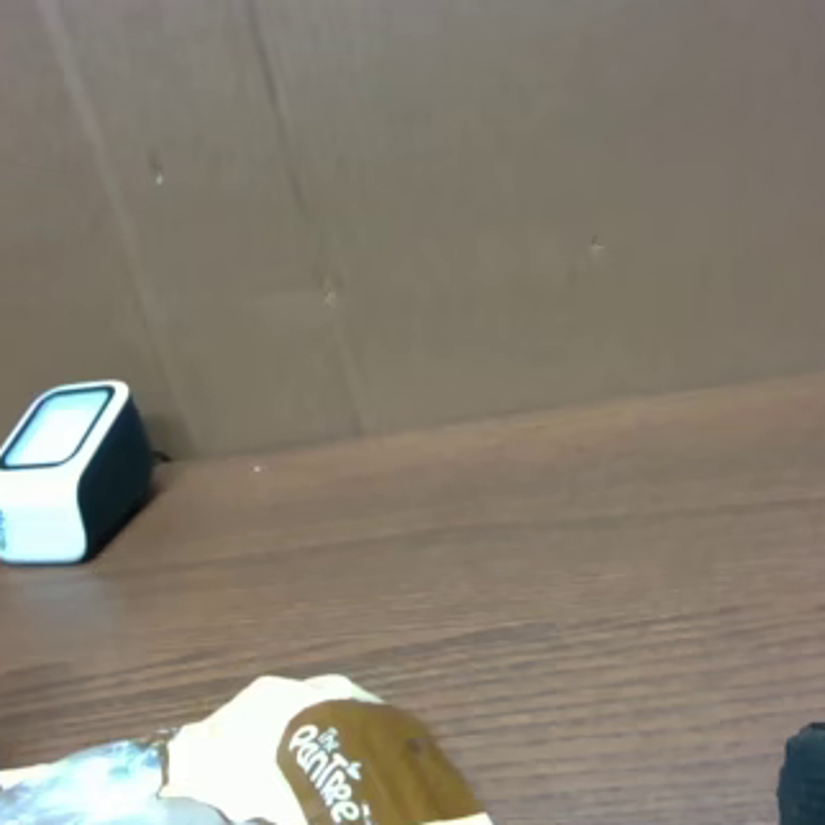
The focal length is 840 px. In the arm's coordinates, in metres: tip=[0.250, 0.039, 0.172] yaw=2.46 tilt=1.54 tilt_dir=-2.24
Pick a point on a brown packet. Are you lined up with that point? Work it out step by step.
Brown packet: at (308, 759)
Where the gripper would land, going straight down: below the picture
Error right in the picture ≈ -0.065 m
Error up in the picture ≈ 0.156 m
Picture right, in the arm's axes = (cos(yaw), sin(yaw)) = (cos(2.46), sin(2.46)) = (-0.777, 0.630)
Picture up, in the arm's axes = (-sin(yaw), cos(yaw)) = (-0.630, -0.777)
Move = error right × picture right + error up × picture up = -0.065 × (-0.777, 0.630) + 0.156 × (-0.630, -0.777) = (-0.048, -0.162) m
Target = tip + move = (0.250, 0.039) + (-0.048, -0.162) = (0.202, -0.123) m
Length of the move = √((-0.048)² + (-0.162)²) = 0.169 m
Lined up (within 0.02 m)? 0.169 ≥ 0.02, so no
